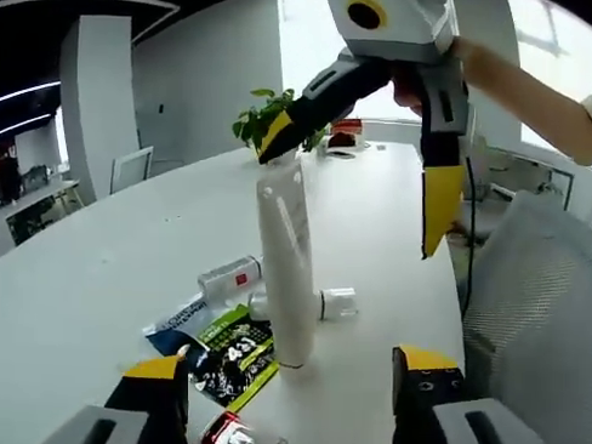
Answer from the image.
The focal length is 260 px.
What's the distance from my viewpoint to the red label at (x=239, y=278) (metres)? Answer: 0.329
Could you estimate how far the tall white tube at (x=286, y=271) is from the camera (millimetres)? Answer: 143
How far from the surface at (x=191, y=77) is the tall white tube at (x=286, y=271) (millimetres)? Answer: 3275
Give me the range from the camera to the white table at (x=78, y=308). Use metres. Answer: 0.275
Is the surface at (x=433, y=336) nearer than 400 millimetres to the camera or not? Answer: Yes
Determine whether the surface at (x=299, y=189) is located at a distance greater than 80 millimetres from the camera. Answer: Yes
